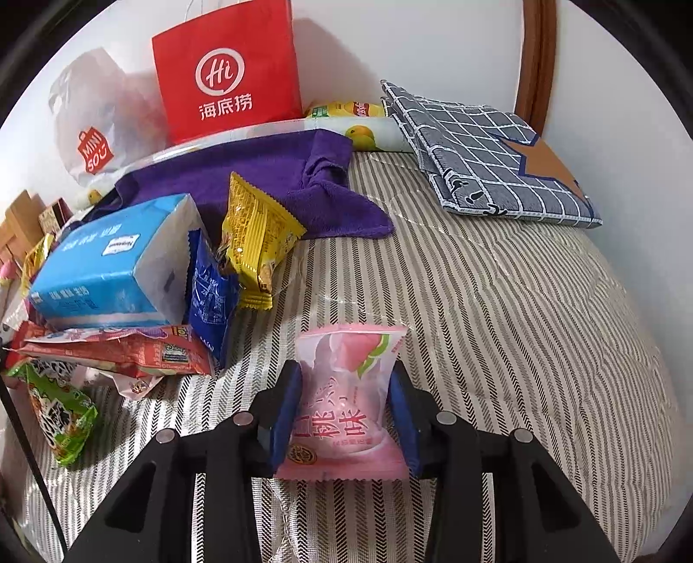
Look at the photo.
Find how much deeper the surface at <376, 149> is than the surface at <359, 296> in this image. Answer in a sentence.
The surface at <376, 149> is farther by 177 mm.
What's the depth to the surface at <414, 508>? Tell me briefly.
84 mm.
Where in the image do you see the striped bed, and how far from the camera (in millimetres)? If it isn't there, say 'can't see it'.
<497, 303>, 157 mm
